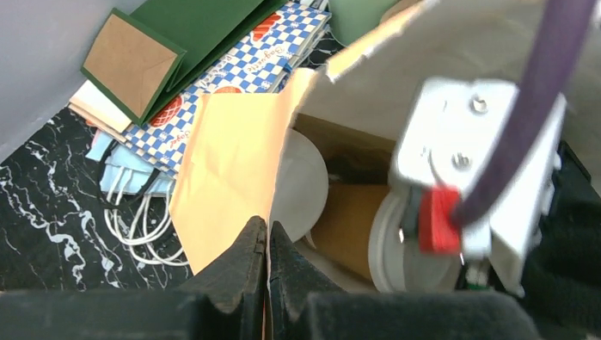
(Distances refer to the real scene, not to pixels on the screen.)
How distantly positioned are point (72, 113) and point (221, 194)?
1.650ft

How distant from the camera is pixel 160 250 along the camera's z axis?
458 millimetres

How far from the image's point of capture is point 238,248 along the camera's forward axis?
4.19 inches

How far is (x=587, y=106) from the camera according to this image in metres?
0.17

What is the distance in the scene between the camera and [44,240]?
479 millimetres

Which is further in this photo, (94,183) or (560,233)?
(94,183)

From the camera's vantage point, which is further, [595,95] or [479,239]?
[595,95]

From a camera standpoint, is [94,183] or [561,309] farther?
[94,183]

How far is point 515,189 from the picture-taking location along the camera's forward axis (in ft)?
0.38

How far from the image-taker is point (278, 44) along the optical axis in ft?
1.52

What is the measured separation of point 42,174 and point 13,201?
5.6cm

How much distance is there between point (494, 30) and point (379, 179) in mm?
182

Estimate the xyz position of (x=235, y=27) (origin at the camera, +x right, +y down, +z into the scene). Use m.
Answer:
(-0.081, -0.176, 0.459)

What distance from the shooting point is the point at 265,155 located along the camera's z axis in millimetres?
145

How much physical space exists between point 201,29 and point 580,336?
18.57 inches

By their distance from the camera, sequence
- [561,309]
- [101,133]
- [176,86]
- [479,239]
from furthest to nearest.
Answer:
[101,133] → [176,86] → [561,309] → [479,239]

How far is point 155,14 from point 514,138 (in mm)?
572

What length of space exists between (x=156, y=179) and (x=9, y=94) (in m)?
0.27

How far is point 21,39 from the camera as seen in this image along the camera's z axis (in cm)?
46.8

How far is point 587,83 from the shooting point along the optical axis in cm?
16.3

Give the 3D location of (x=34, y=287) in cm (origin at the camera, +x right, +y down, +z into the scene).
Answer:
(-35.2, 15.5, 45.7)

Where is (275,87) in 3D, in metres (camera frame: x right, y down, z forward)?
(-0.031, -0.099, 0.449)

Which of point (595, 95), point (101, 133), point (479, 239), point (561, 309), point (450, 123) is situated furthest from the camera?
point (101, 133)
